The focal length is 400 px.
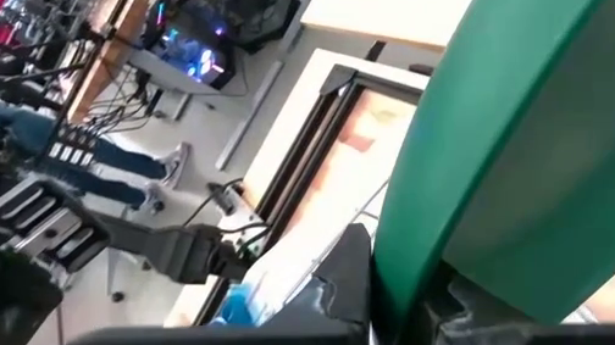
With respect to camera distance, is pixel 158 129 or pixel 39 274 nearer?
pixel 39 274

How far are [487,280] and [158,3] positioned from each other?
2.660 meters

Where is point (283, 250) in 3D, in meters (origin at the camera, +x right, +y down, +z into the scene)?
(-0.037, 0.126, 0.643)

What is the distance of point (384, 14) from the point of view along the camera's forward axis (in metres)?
0.669

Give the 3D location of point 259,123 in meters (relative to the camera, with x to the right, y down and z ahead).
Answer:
(-0.301, -0.311, 2.563)

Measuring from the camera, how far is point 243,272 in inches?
26.67

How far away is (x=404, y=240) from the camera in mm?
74

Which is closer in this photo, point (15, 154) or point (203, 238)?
point (203, 238)

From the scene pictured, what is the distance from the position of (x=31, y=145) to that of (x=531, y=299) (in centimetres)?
248.3

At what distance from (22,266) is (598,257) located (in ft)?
0.994

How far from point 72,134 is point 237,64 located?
117.1cm

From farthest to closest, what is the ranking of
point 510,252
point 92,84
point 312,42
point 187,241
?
point 312,42, point 92,84, point 187,241, point 510,252

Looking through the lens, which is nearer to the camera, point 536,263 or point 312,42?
point 536,263

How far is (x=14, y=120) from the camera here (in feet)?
7.104

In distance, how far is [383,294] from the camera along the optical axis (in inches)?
3.16

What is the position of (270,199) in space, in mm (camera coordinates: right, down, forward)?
(-64, 48, 713)

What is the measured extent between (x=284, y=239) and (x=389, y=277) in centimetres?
57.9

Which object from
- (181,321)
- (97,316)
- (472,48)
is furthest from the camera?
(97,316)

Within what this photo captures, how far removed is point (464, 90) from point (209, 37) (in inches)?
107.79

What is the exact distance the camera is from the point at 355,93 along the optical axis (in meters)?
0.648

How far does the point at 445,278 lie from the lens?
0.069 m

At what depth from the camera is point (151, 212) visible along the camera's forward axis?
300.1 cm

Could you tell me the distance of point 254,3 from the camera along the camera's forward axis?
2.411m
